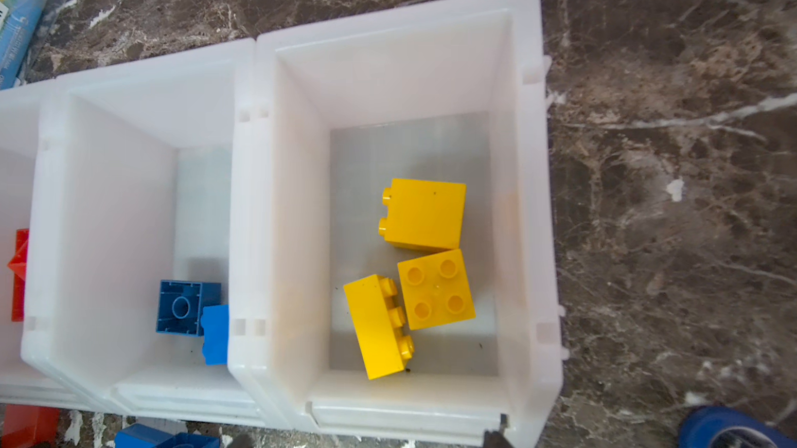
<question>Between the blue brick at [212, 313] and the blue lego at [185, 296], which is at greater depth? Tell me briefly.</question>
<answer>the blue lego</answer>
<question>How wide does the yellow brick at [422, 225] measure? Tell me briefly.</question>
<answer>Something like 3.8 cm.</answer>
